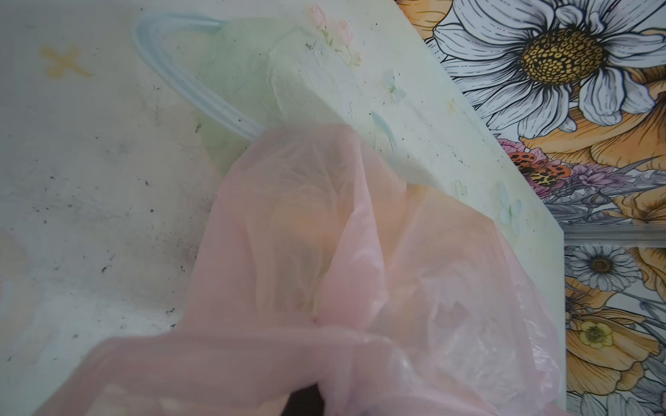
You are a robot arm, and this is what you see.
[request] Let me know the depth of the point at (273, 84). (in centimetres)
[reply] 22.4 cm
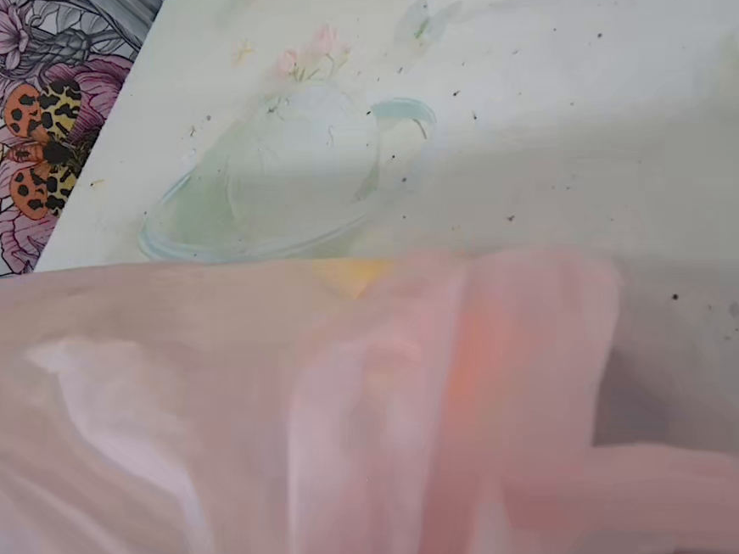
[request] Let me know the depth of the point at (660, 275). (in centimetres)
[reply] 23.3 cm
